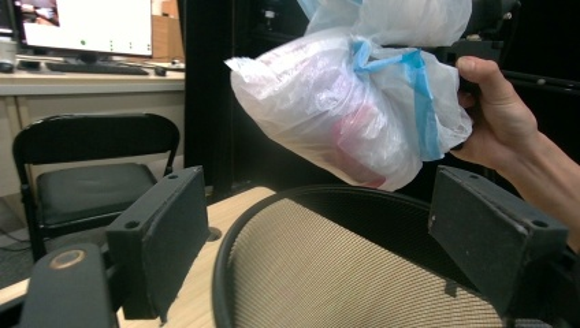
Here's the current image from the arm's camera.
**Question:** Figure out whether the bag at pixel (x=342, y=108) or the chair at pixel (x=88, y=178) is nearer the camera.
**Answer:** The bag.

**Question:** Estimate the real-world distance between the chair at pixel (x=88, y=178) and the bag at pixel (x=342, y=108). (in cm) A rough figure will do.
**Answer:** 125 cm.

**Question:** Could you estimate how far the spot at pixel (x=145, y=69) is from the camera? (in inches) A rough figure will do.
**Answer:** 69 in.

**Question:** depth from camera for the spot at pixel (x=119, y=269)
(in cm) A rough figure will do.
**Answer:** 7 cm.

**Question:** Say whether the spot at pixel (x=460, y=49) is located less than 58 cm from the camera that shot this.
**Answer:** Yes.

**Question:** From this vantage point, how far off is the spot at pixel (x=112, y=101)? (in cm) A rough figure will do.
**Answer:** 149 cm.

